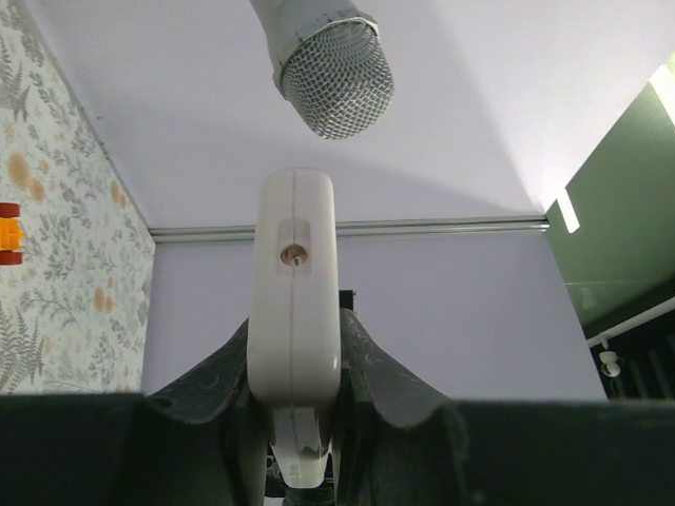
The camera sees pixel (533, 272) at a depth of 107cm.
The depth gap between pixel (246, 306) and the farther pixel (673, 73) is 60cm.
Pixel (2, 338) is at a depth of 45cm.
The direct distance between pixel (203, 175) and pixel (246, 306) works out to 30cm.
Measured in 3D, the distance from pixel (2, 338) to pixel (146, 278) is 49cm.
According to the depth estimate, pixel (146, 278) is 93cm from the camera.
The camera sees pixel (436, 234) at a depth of 111cm.
